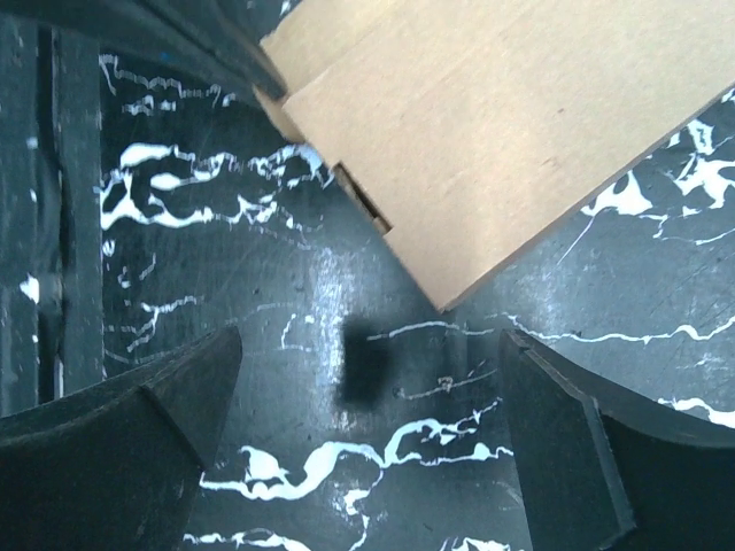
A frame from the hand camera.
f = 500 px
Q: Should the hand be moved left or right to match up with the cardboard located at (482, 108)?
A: Right
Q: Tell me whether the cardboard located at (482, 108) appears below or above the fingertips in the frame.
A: Above
